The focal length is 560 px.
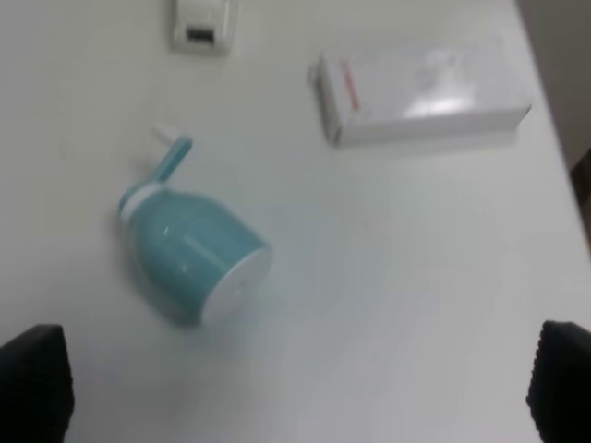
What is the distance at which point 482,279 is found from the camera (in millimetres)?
397

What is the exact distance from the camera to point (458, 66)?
0.458m

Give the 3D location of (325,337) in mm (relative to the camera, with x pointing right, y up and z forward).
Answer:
(18, -76, 370)

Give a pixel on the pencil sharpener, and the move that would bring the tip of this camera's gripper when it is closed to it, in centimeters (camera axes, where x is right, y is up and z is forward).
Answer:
(188, 250), offset (-6.0, 1.5, 17.7)

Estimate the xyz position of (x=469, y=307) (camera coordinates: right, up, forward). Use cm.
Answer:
(11.7, -5.8, 38.6)

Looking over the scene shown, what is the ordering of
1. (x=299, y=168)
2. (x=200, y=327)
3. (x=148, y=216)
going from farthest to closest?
(x=299, y=168) → (x=200, y=327) → (x=148, y=216)

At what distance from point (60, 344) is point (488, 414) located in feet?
1.009

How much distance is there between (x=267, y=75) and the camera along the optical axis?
0.480 meters

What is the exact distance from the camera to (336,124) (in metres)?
0.433

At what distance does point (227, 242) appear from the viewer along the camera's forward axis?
301 millimetres

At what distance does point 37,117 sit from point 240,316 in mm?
229

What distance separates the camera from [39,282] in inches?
14.86

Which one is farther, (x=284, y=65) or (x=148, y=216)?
(x=284, y=65)

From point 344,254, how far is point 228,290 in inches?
4.75

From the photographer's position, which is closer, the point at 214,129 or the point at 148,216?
the point at 148,216

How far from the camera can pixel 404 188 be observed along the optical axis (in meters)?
0.432

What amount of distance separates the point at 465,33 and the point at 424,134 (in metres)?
0.132

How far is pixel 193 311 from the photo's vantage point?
0.980 feet
